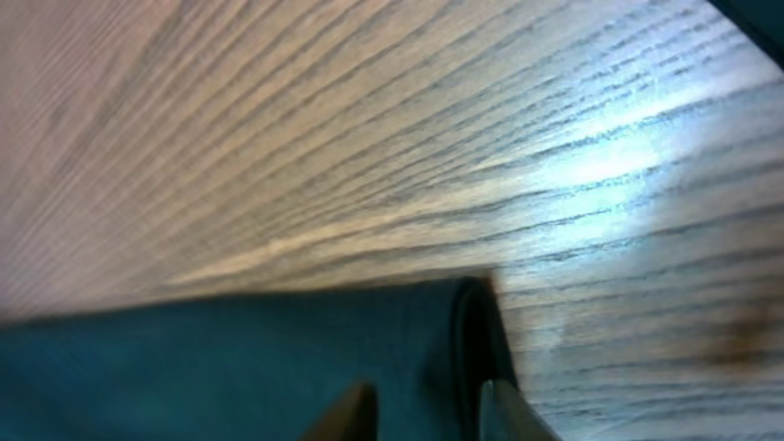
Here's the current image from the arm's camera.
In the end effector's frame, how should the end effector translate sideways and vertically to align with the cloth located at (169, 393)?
To center the cloth located at (169, 393) on the tool axis, the gripper moves 12.9 cm to the left and 8.8 cm down.
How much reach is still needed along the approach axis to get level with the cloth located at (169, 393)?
Something like 9.2 cm.
